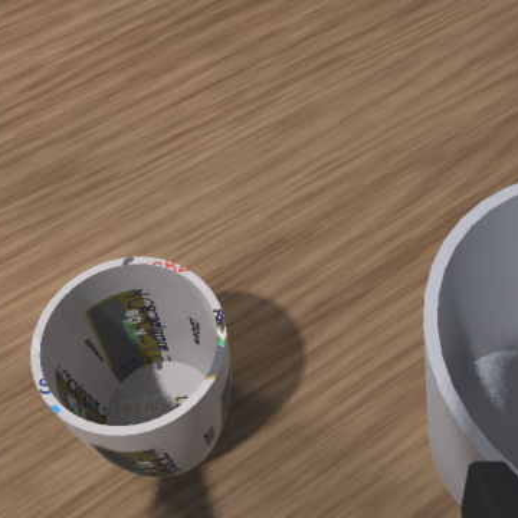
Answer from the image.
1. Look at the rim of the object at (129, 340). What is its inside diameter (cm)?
4.3
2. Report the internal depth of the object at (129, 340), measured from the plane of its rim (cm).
5.3
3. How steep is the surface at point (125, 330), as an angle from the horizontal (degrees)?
85
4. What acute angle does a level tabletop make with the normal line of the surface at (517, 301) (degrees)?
11
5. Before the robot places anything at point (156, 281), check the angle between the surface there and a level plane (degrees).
89
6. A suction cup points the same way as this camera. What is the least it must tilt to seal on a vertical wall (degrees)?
59
